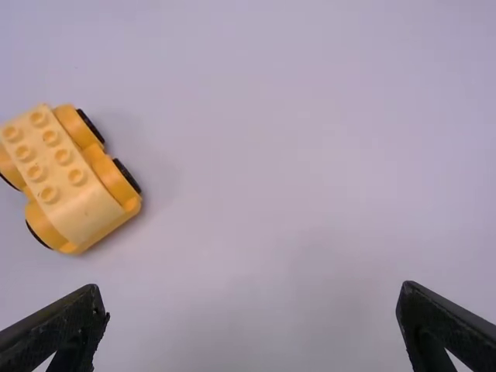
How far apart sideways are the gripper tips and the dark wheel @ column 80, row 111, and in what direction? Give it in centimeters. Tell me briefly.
About 10.8 cm to the left.

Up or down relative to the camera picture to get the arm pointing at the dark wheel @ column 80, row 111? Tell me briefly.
Needs to go up.

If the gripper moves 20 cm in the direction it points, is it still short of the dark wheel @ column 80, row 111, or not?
no

